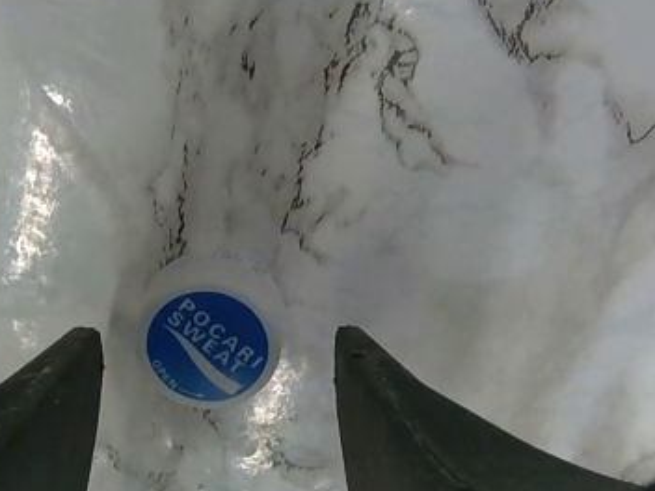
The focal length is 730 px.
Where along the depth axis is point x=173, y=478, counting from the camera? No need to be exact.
Estimated at 172 millimetres.
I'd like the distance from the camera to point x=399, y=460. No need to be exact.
86 millimetres from the camera.
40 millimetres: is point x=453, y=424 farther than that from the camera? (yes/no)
yes
